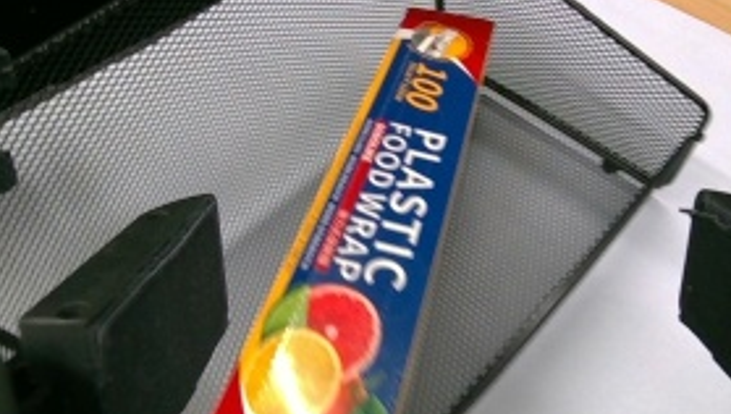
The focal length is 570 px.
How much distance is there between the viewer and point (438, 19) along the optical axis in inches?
12.06

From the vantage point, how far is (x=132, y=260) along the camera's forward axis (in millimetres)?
75

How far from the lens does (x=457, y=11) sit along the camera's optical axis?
325 mm

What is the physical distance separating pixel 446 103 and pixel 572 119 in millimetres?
106

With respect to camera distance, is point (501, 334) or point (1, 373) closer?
point (1, 373)

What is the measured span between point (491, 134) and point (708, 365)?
172mm

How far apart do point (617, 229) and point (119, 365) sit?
0.230m

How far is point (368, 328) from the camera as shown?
183 mm

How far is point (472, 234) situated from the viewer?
315 mm

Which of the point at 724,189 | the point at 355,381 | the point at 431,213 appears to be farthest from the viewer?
the point at 724,189

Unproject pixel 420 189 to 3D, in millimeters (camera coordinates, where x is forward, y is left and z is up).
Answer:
(223, -22, 7)

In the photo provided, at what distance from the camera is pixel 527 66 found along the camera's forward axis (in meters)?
0.323

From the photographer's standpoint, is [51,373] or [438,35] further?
[438,35]

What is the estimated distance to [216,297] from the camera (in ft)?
0.305

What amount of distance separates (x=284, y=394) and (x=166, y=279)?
0.349 feet

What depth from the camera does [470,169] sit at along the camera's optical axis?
1.112 ft

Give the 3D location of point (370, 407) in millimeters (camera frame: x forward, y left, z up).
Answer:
(167, -2, -58)
